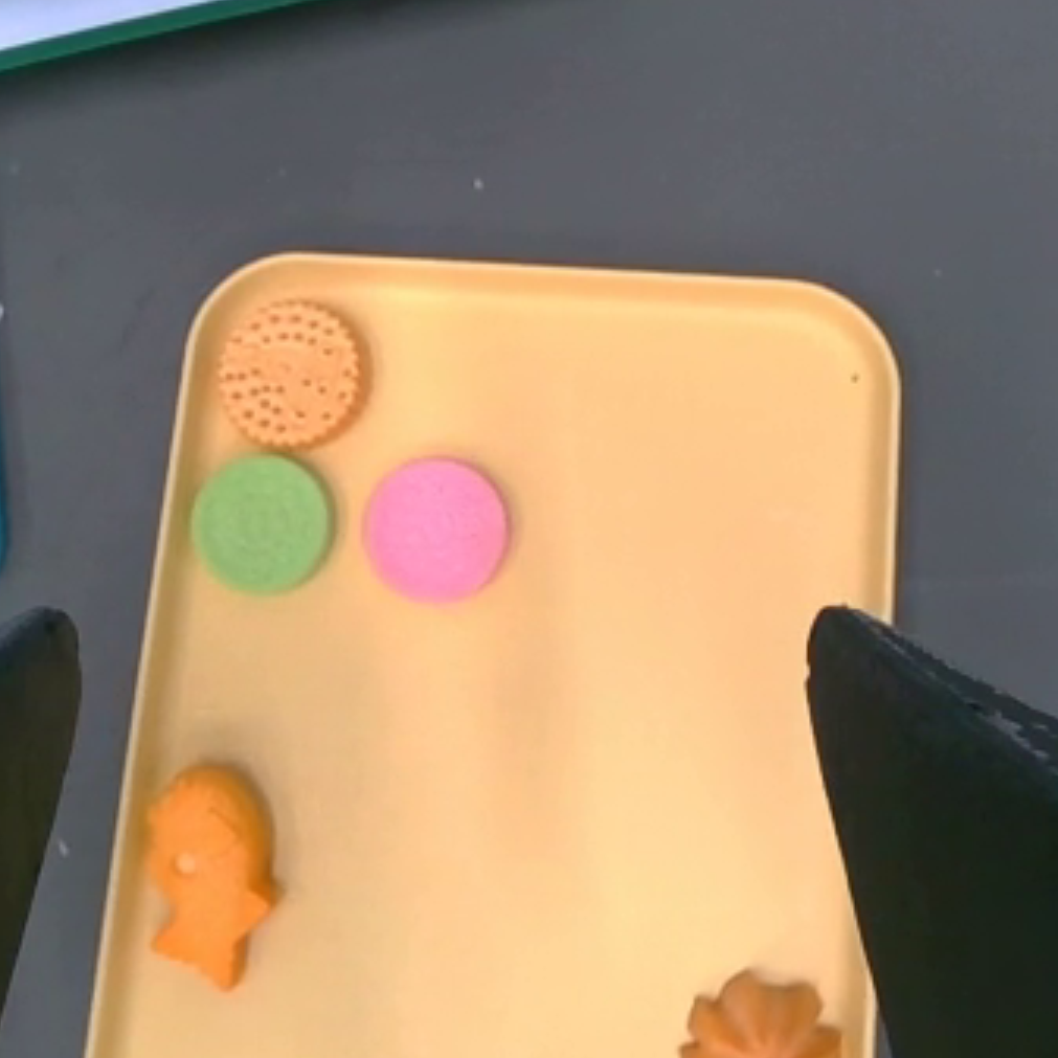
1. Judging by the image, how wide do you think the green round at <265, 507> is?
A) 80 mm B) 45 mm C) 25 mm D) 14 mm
B
